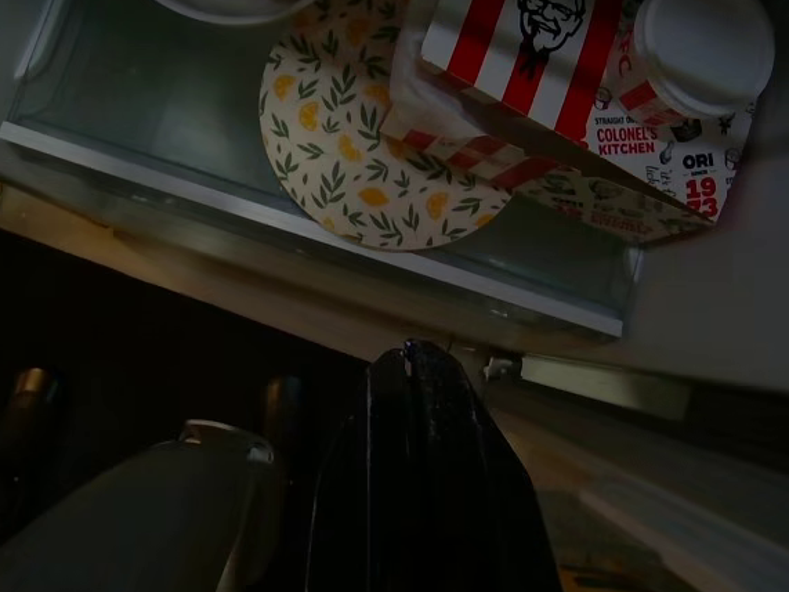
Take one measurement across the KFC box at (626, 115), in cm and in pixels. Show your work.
True span ≈ 15.6 cm
Edges: (432, 18), (734, 169)
Apparent span = √((734 - 432)² + (169 - 18)²) = 338 px
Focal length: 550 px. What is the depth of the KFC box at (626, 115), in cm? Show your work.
Distance from the camera = focal length × true span / apparent span = 550 × 15.6 / 338 = 25.4 cm
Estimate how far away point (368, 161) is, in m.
0.312
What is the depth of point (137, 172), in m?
0.313
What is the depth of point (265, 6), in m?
0.299
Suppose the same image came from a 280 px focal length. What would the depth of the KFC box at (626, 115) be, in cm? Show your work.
Distance from the camera = focal length × true span / apparent span = 280 × 15.6 / 338 = 12.9 cm
